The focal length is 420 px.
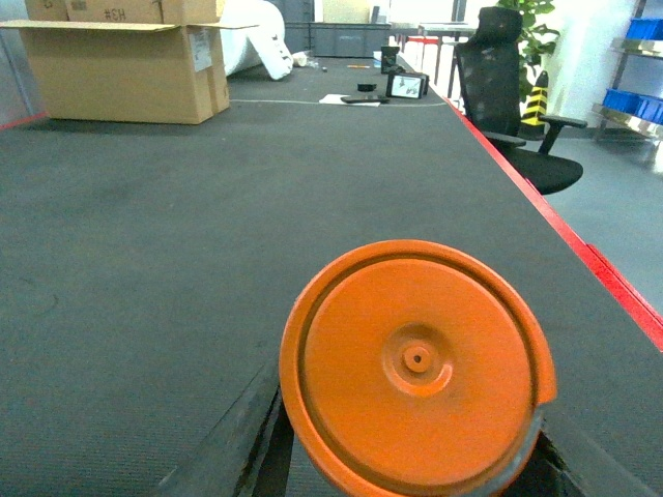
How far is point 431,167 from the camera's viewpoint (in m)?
0.899

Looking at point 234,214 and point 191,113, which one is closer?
point 234,214

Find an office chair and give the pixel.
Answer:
(507, 94)

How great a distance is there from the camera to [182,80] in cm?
109.9

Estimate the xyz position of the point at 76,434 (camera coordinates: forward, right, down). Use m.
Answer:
(0.324, -0.206, 0.139)

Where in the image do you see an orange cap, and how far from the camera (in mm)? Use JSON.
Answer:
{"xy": [413, 368], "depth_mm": 69}

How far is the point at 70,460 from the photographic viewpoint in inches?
12.11

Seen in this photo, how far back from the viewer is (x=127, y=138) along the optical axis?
104.0 centimetres

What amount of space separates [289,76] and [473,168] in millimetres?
1407

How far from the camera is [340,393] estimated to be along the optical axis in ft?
0.225

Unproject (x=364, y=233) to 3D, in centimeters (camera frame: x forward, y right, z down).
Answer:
(62.7, 3.8, -3.6)

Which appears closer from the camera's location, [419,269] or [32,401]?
[419,269]

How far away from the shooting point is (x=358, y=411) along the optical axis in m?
0.068

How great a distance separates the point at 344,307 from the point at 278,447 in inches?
1.06

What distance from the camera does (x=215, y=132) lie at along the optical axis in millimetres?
1101

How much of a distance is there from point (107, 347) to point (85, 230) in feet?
0.963

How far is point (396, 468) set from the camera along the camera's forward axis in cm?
6.5

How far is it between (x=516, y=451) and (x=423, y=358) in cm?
2.0
